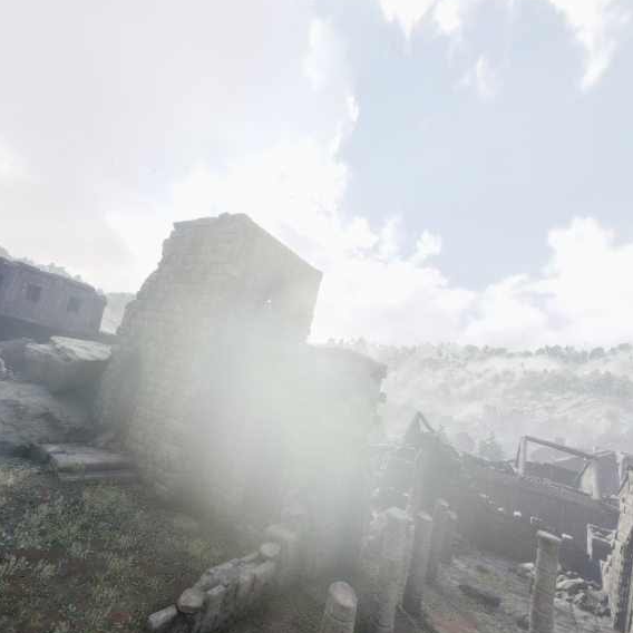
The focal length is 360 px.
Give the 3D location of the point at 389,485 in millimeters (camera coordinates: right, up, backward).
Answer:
(5858, -13637, -28291)

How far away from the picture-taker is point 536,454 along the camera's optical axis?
5607 centimetres

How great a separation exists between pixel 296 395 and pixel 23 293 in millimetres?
19374

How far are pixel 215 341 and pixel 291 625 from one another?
8502 millimetres

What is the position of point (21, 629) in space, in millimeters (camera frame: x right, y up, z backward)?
(-4817, -5115, -5670)

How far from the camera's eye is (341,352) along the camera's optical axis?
10.9 meters

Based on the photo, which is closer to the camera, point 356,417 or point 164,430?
point 356,417

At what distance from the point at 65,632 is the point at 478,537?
22.1 meters

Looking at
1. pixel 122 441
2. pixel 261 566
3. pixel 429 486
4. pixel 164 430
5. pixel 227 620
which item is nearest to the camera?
pixel 227 620

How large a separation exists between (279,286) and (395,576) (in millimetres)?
11319

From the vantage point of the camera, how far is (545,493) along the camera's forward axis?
25028 millimetres

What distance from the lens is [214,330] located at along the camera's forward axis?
12.8 meters

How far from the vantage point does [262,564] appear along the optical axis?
8355 mm

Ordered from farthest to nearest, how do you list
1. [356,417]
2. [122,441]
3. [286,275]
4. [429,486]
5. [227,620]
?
1. [429,486]
2. [286,275]
3. [122,441]
4. [356,417]
5. [227,620]

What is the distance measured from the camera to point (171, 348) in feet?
44.6

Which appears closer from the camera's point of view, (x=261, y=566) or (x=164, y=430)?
(x=261, y=566)

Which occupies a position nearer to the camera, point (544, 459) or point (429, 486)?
point (429, 486)

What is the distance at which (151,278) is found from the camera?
15639mm

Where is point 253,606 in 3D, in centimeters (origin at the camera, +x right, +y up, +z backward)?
(-146, -672, -803)

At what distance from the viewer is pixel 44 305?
857 inches

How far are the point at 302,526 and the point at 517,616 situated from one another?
10.5m

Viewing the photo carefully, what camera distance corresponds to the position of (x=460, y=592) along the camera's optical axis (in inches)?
559

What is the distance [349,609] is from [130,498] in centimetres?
852
